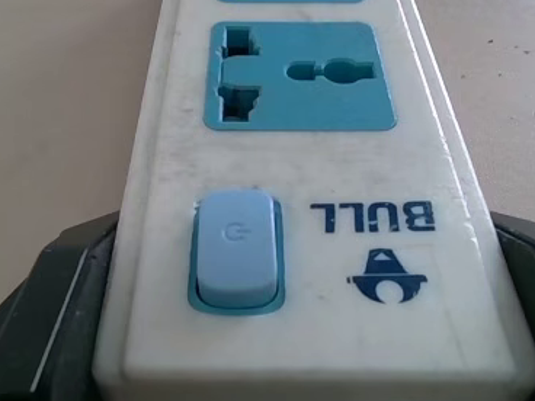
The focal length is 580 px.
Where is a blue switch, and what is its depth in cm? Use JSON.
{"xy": [237, 265], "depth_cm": 7.4}
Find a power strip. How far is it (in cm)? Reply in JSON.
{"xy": [313, 304], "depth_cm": 7.4}
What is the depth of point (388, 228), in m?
0.082
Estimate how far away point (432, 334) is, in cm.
7.1
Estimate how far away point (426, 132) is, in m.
0.094
